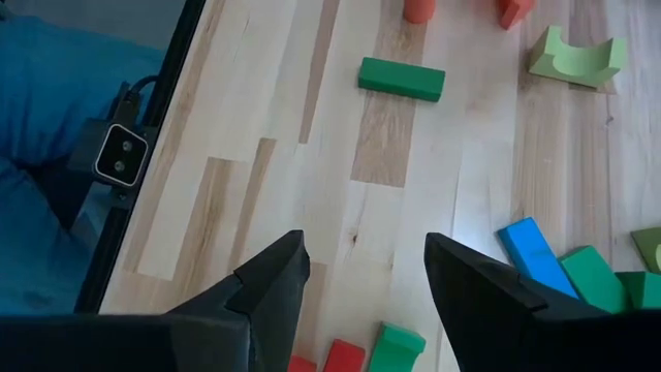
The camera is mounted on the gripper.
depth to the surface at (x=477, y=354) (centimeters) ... 7.5
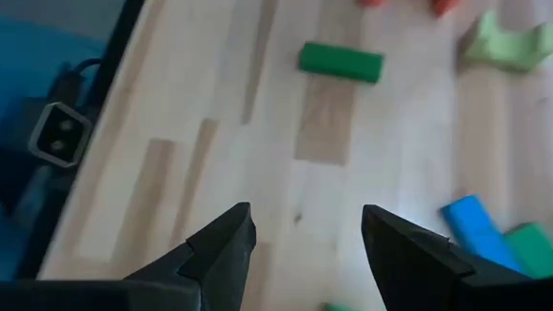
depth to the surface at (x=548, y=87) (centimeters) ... 27.5
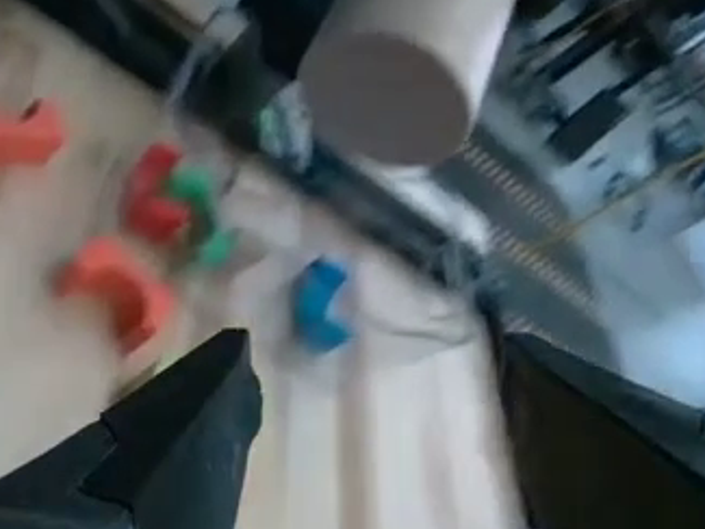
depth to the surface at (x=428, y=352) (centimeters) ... 65.3
